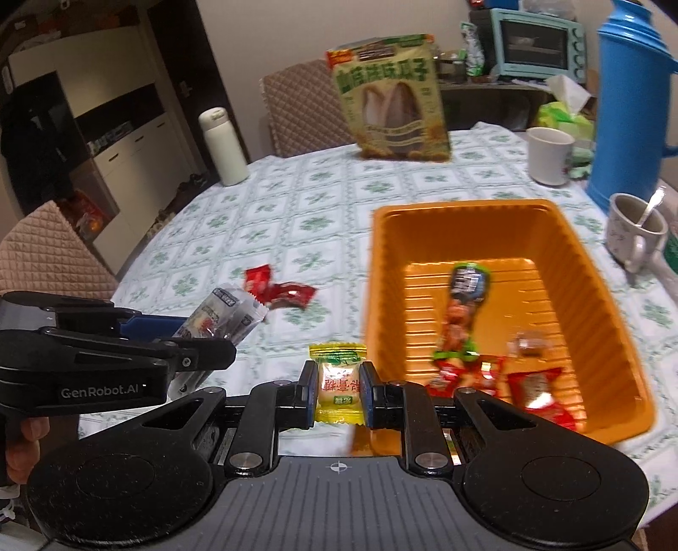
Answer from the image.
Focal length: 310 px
In this picture, how far from the camera is the long red-and-green packet located at (x=462, y=314) in centimetres? Tell me briefly.
Somewhere near 26.3 cm.
Which is farther from the spot the photo was taken from, point (x=530, y=355) or the rectangular bin located at (x=610, y=305)? Answer in a sentence.
Point (x=530, y=355) is more distant.
depth of point (x=216, y=210)
Report lengths in centimetres. Tell me briefly.
60.1 cm from the camera.
Along the viewing direction, how far away is point (x=361, y=274) in centimetres? Tell me briefly.
Depth: 36.8 cm.
Which sits closer to the camera, point (x=165, y=229) or point (x=457, y=33), in this frame? Answer in a sentence.
Pretty sure it's point (x=165, y=229).
